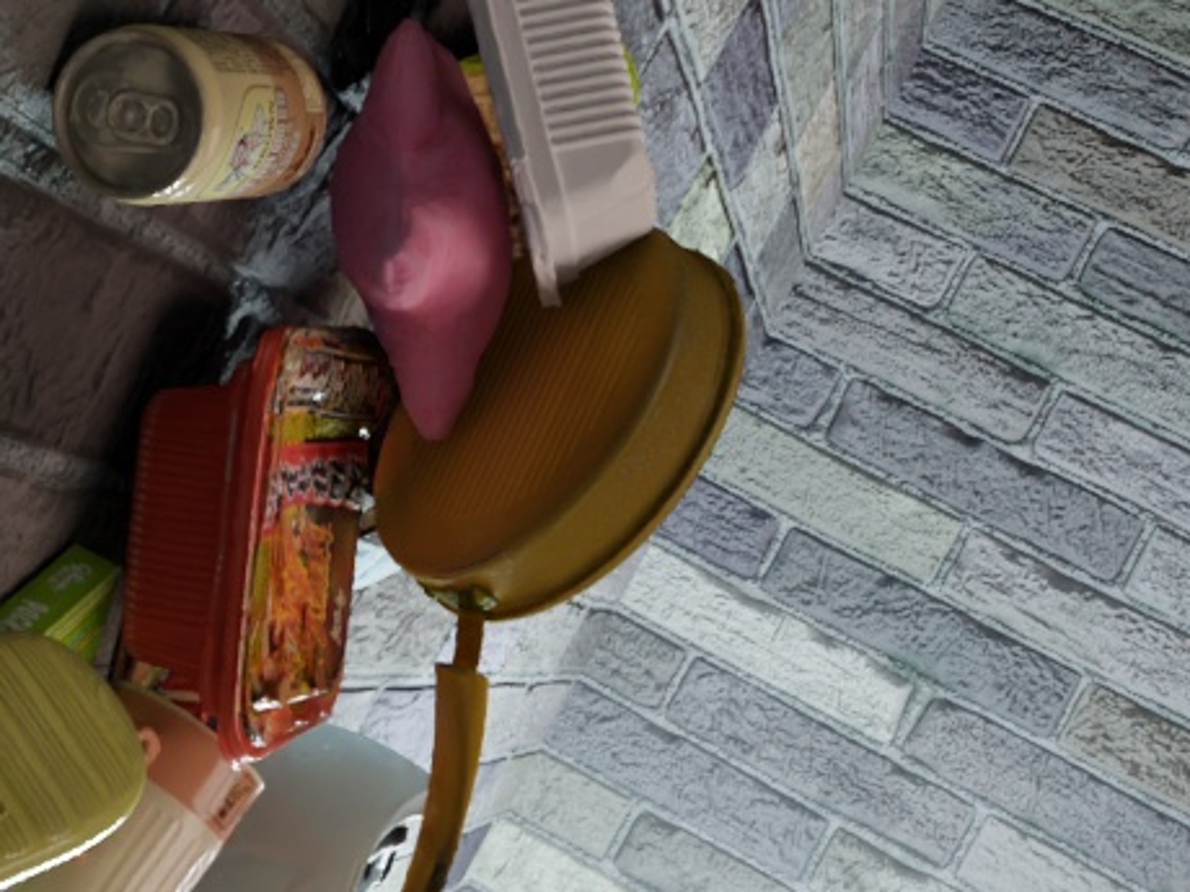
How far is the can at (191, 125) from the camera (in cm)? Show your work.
Edge pixels: (52, 115), (330, 115)
Real size ≈ 9.5 cm
Apparent size = 330 − 52 = 278 px
Focal length ≈ 2370 px
Distance = focal length × real size / apparent size = 2370 × 9.5 / 278 = 81.0 cm
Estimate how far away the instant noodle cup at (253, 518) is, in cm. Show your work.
Edge pixels: (320, 325), (239, 761)
Real size ≈ 19.5 cm
Apparent size = √((320 − 239)² + (761 − 325)²) = 443 px
Distance = focal length × real size / apparent size = 2370 × 19.5 / 443 = 104.3 cm
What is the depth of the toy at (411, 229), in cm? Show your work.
Edge pixels: (378, 57), (464, 404)
Real size ≈ 15.8 cm
Apparent size = √((464 − 378)² + (404 − 57)²) = 357 px
Distance = focal length × real size / apparent size = 2370 × 15.8 / 357 = 104.9 cm
